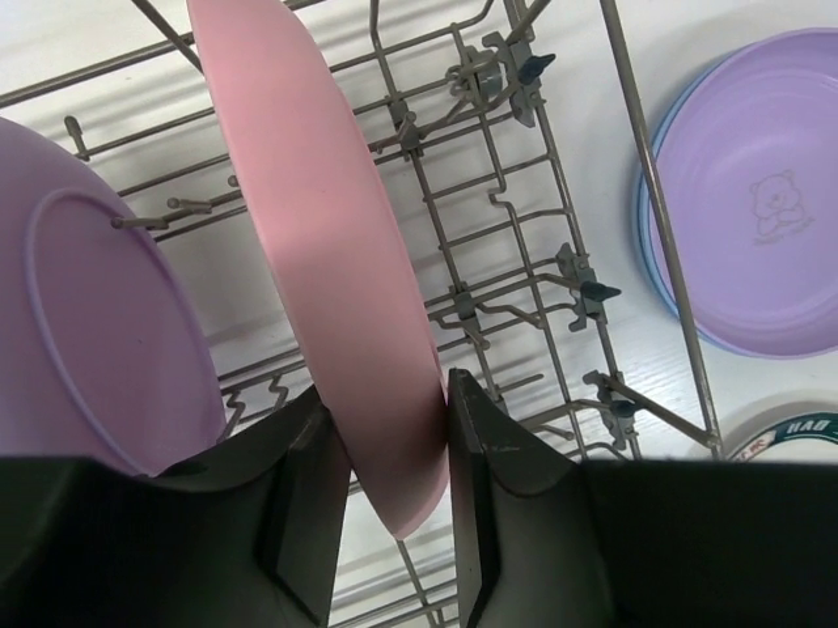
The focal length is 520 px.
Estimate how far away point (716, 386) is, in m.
0.376
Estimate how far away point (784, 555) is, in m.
0.030
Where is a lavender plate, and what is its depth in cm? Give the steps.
Location: (749, 147)
Edges: (748, 47), (748, 353)
Span in the image = 353 - 47 = 306 px
Physical span ≈ 18.7 cm
Distance = focal length * physical span / span in the image = 520 * 18.7 / 306 = 31.8 cm
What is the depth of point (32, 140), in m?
0.180
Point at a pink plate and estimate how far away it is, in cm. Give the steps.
Location: (316, 196)
Edges: (274, 276), (399, 231)
Span in the image = sqrt((399 - 274)^2 + (276 - 231)^2) = 133 px
Physical span ≈ 2.7 cm
Distance = focal length * physical span / span in the image = 520 * 2.7 / 133 = 10.6 cm
